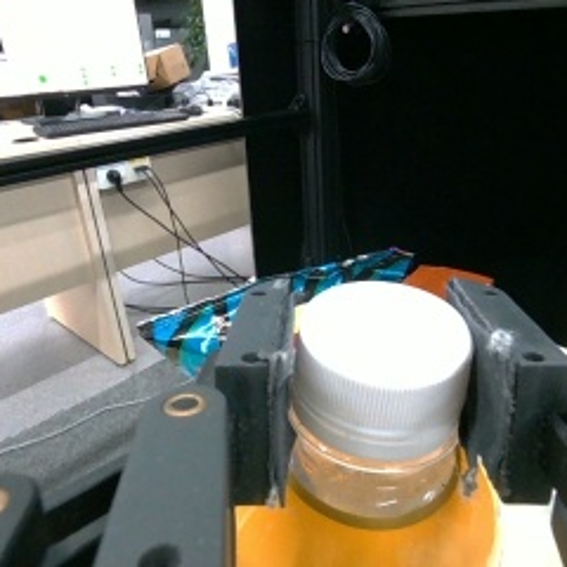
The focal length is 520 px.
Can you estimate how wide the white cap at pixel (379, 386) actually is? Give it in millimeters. roughly 27 mm
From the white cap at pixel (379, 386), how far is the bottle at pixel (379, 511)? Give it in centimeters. Roughly 2.3 cm.
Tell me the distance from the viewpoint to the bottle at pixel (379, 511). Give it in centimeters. Roughly 8.3 cm from the viewpoint.
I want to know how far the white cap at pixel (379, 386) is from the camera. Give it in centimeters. About 7.5 cm from the camera.
